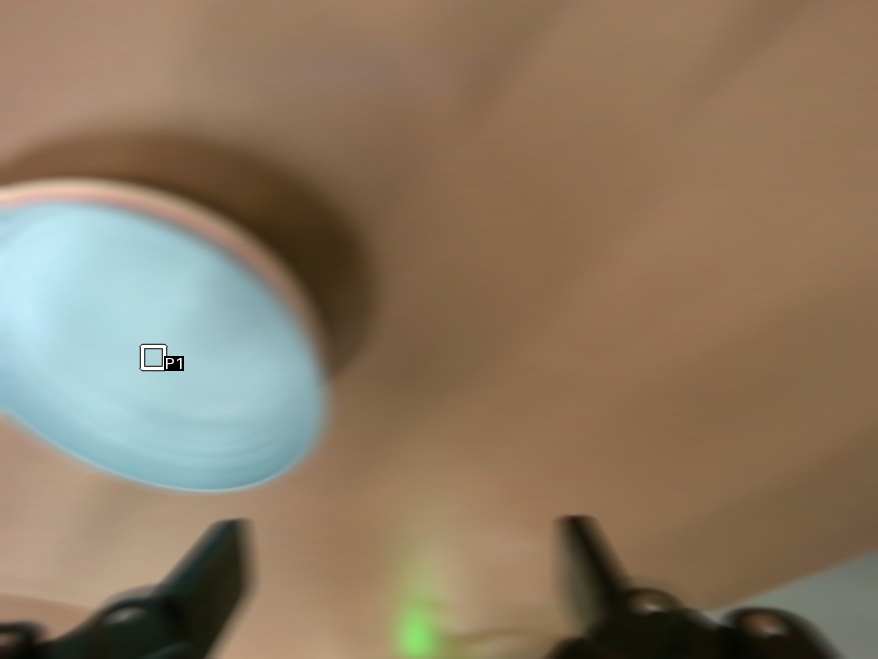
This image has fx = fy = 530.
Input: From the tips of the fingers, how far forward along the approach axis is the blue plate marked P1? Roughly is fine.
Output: 135 mm.
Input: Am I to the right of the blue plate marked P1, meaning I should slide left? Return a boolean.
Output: True
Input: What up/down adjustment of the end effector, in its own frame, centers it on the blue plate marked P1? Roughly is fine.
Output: 30 mm up.
